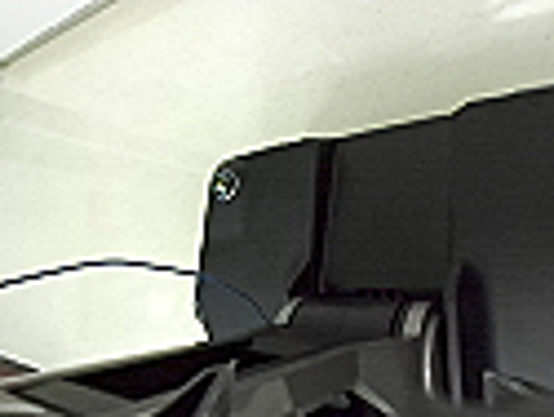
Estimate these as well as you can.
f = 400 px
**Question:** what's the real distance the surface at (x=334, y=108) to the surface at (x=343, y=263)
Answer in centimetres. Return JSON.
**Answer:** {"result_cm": 47.1}

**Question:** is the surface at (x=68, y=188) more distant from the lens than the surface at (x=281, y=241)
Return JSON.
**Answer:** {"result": true}

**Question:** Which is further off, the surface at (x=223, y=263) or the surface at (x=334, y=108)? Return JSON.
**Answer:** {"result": "surface at (x=334, y=108)"}

